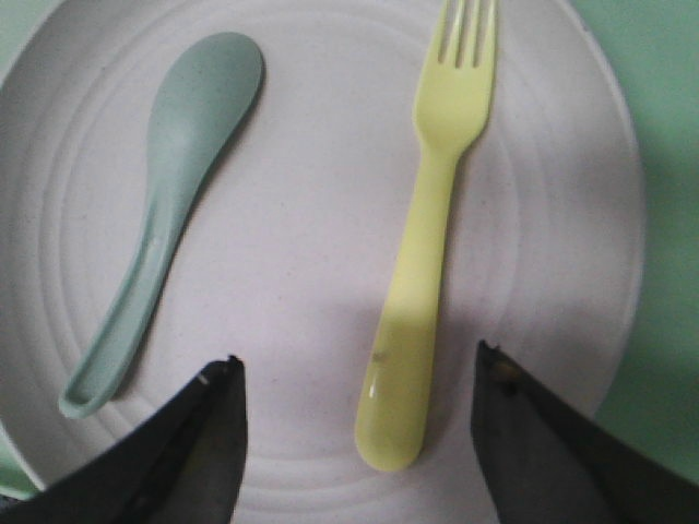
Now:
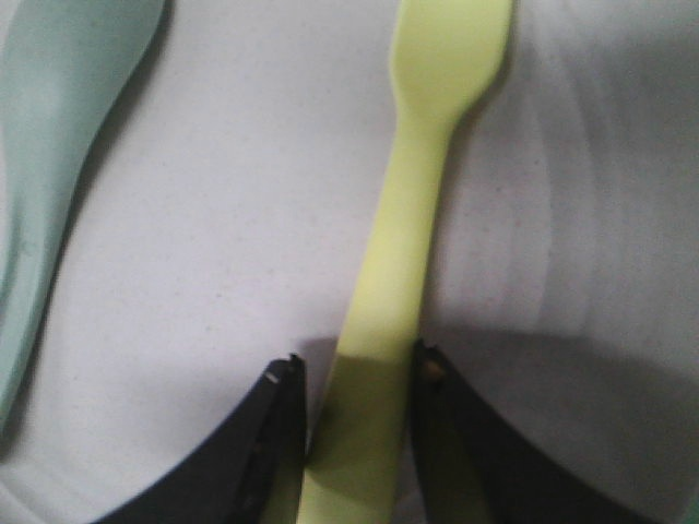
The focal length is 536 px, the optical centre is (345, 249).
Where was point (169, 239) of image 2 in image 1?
[255, 235]
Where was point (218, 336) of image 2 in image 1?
[287, 303]
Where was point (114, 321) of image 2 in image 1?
[212, 292]
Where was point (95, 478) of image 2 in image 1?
hidden
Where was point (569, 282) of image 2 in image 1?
[533, 264]
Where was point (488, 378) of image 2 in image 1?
[478, 330]
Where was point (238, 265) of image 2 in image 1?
[303, 253]
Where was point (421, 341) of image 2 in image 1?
moved
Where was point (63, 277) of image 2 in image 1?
[177, 261]
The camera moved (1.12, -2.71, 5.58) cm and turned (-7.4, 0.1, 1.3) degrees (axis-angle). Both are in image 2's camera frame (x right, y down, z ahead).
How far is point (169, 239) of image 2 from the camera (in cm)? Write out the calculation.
Match in image 1: (255, 235)
Lens distortion: small
With the camera's turn undone = (255, 235) rotated by (7.4, -0.1, -1.3) degrees = (252, 167)
Disparity in x = 252 - 169 = 83 px
Pixels from centre = 252 - 345 = -93 px
Depth = (focal length * move right - pixels from centre * move ahead) / disparity = (536 * 1.12 - (-93) * 5.58) / 83 = (600.32 - (-518.94)) / 83 = 1119.26 / 83 = 13.5 cm
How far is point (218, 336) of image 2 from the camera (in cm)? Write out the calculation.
Match in image 1: (287, 303)
Lens distortion: small
With the camera's turn undone = (287, 303) rotated by (7.4, -0.1, -1.3) degrees = (287, 235)
Disparity in y = 235 - 336 = -101 px
Pixels from centre = 235 - 249 = -14 px
Depth = (focal length * move down - pixels from centre * move ahead) / disparity = (536 * (-2.71) - (-14) * 5.58) / (-101) = (-1452.56 - (-78.12)) / (-101) = -1374.44 / (-101) = 13.6 cm
